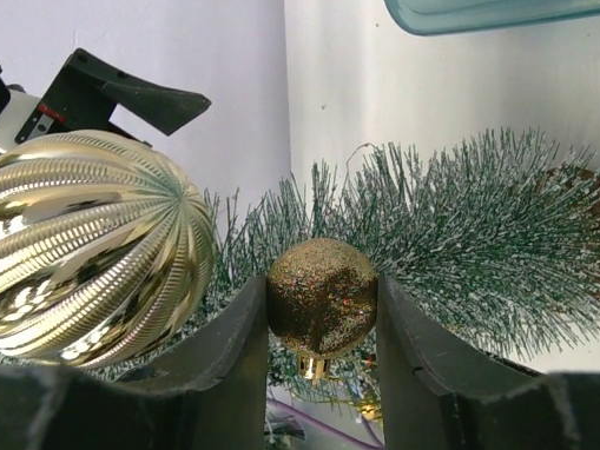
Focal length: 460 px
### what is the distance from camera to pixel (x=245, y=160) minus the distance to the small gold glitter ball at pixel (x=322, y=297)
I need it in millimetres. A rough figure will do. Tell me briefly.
Roughly 706 millimetres farther from the camera.

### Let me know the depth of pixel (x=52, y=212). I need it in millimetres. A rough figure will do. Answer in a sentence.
It's roughly 127 millimetres from the lens.

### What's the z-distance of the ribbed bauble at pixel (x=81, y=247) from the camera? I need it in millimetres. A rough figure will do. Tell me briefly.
Depth: 124 millimetres.

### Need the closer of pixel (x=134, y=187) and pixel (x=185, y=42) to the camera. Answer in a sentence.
It's pixel (x=134, y=187).

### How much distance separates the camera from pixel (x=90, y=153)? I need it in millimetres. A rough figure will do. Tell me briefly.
138 millimetres from the camera.

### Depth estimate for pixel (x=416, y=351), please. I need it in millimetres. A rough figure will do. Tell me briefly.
Looks like 86 millimetres.

